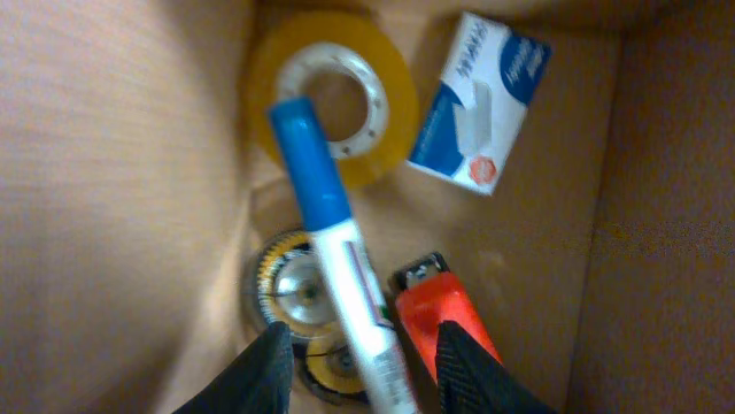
wrist-cam fingertip alignment to the tape roll near (323, 41) (cm):
left: 1 / up: 7
fingertip distance (the blue-and-white marker near (350, 281)) (cm):
2
sensor-to-tape roll near (323, 41) distance (cm):
12
